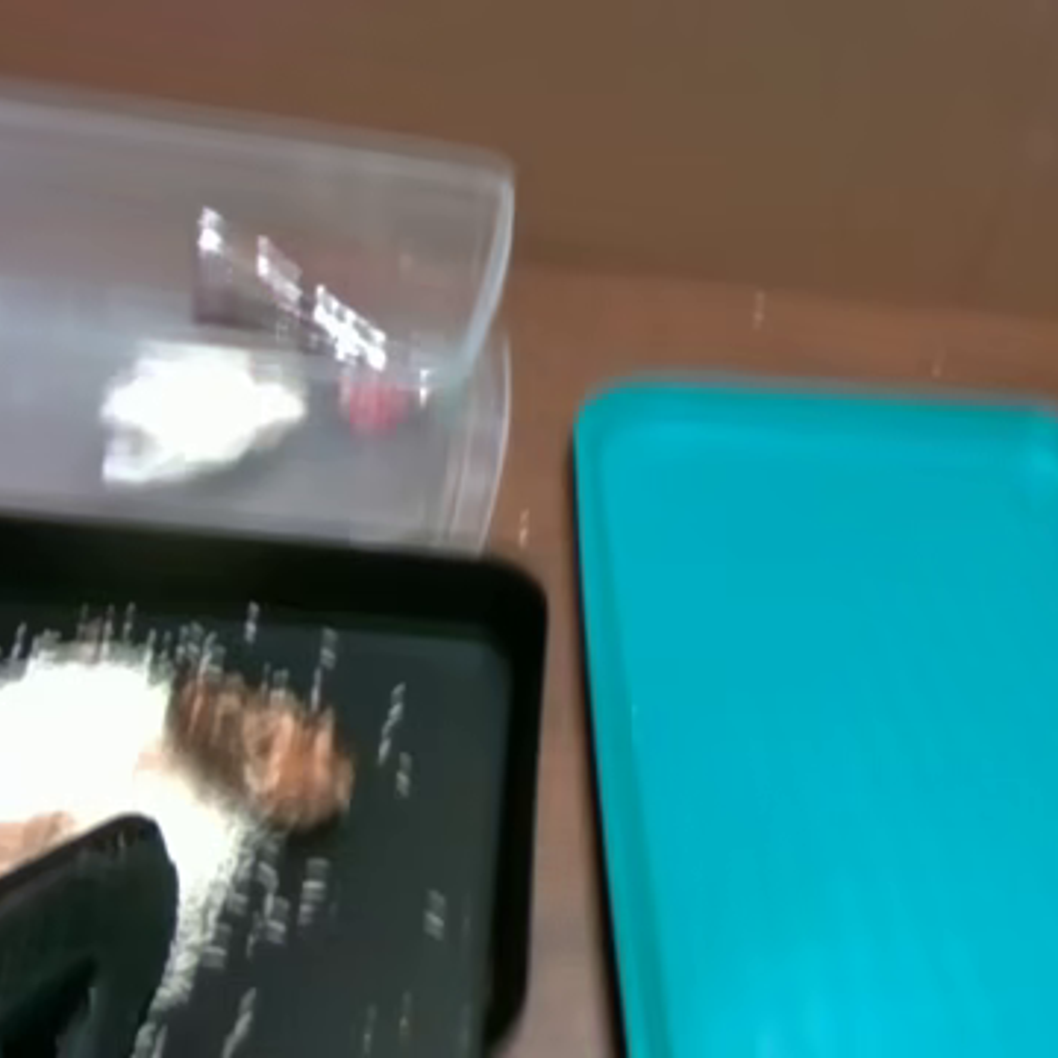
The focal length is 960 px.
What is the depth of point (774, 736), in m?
0.366
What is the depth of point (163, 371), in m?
0.333
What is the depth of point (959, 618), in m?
0.430
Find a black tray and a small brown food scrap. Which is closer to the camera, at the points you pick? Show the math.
Black tray: pixel (433, 621), depth ≈ 37.1 cm
Small brown food scrap: pixel (257, 745), depth ≈ 29.8 cm
Depths: 29.8 < 37.1
Closer to the camera: small brown food scrap
